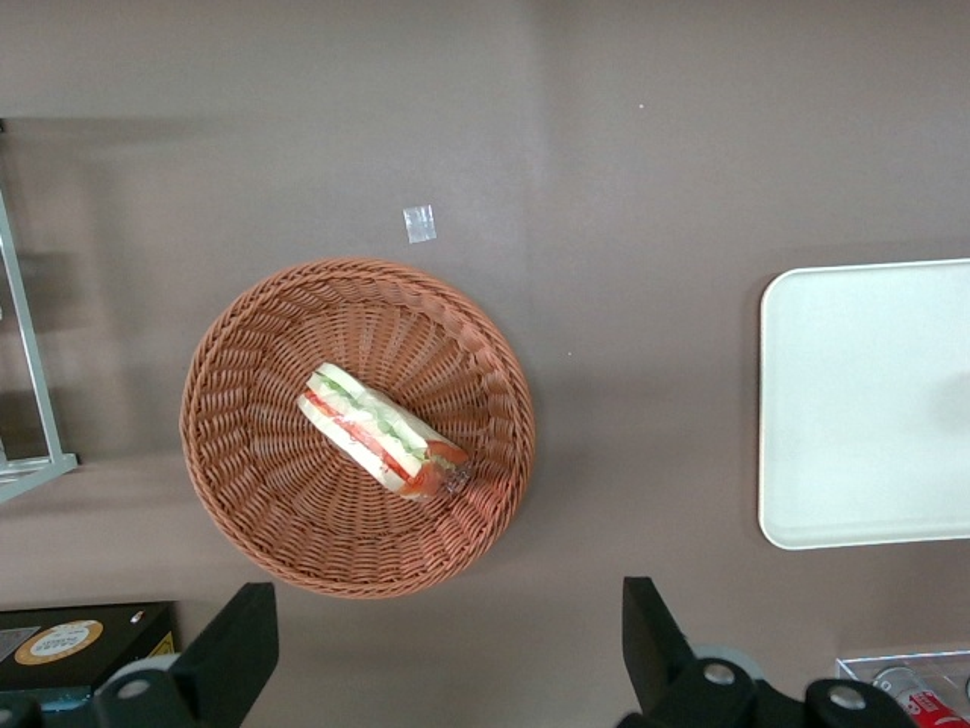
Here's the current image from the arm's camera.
| the sandwich at (x=382, y=433) camera distance | 44.4 cm. |
| the basket at (x=259, y=502) offset left or right | Left: 19.5 cm. |
| side offset the sandwich at (x=382, y=433) | Left: 6.7 cm. |
